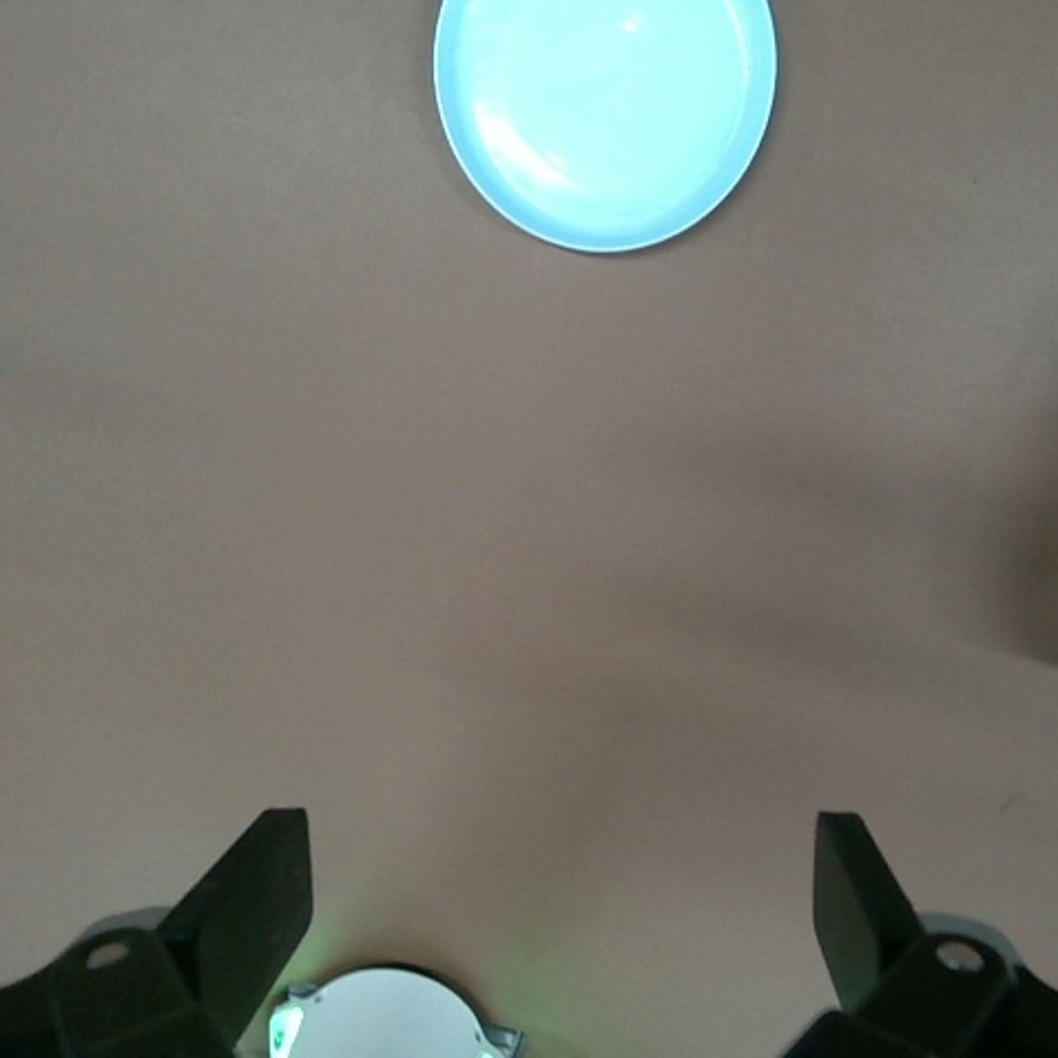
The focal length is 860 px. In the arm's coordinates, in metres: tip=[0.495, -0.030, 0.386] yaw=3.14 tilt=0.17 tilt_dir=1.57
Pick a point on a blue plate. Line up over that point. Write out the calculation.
Blue plate: pixel (600, 116)
Where the gripper would land: (598, 478)
Offset right in the image ≈ 0.008 m
Offset up in the image ≈ 0.209 m
Image right, in the arm's axes = (cos(yaw), sin(yaw)) = (cos(3.14), sin(3.14)) = (-1.000, 0.002)
Image up, in the arm's axes = (-sin(yaw), cos(yaw)) = (-0.002, -1.000)
Move = offset right * image right + offset up * image up = 0.008 * (-1.000, 0.002) + 0.209 * (-0.002, -1.000) = (-0.008, -0.209) m
New position = tip + move = (0.495, -0.030) + (-0.008, -0.209) = (0.487, -0.239) m
Distance to move = sqrt((-0.008)^2 + (-0.209)^2) = 0.209 m
Lined up to begin with (within 0.02 m)? 0.209 >= 0.02, so no
